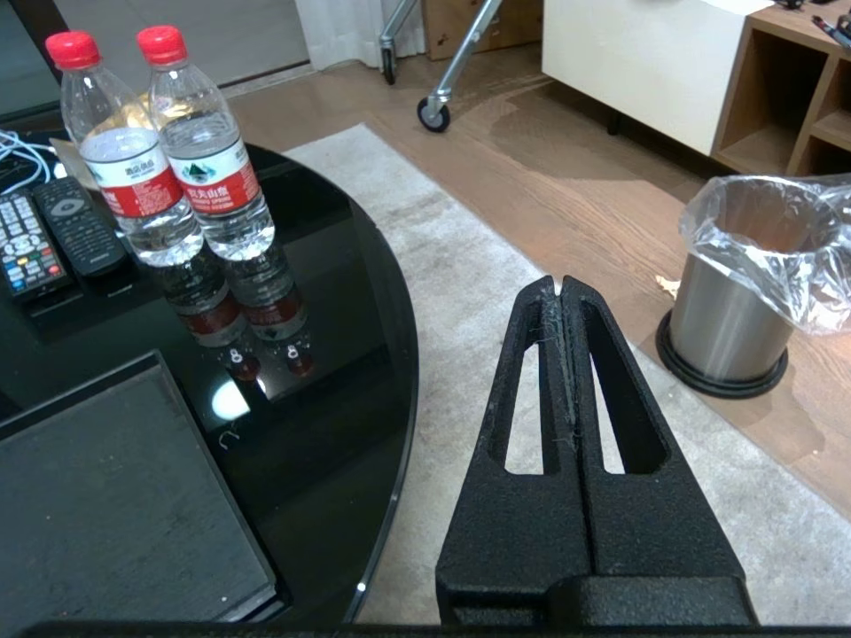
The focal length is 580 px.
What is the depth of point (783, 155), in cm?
125.8
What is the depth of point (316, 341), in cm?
49.7
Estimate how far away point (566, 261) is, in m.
1.258
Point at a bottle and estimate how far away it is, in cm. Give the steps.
Pixel: (112, 131)
Endpoints: (87, 165), (153, 128)
Size in pixels = sqrt((153 - 87)^2 + (165 - 128)^2) = 76 px
Actual size: about 6.0 cm
Distance from the camera = focal length * actual size / size in pixels = 580 * 6.0 / 76 = 45.8 cm
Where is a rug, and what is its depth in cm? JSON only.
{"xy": [824, 579], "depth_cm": 78.7}
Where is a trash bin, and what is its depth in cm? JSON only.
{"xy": [793, 264], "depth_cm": 76.9}
